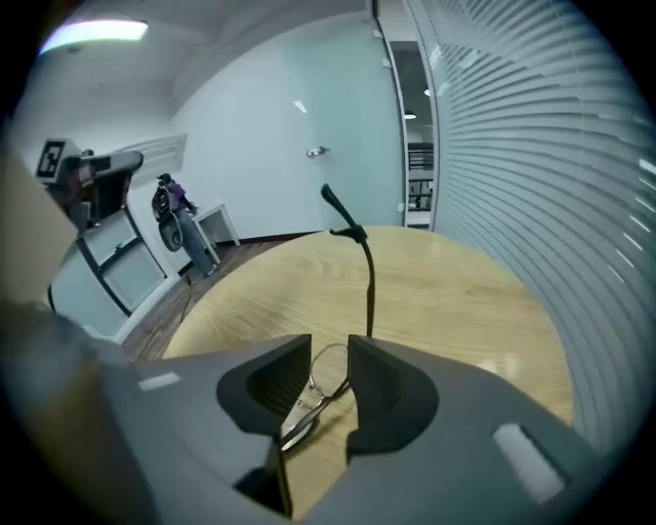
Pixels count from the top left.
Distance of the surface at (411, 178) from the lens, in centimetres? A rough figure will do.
151 centimetres

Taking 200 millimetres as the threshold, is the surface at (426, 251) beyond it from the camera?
Yep

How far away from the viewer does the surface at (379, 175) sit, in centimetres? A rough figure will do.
138 centimetres

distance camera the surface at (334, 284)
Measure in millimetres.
247 millimetres

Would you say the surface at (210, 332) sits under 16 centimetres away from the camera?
Nope

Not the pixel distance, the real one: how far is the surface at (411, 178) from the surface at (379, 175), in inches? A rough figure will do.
18 inches

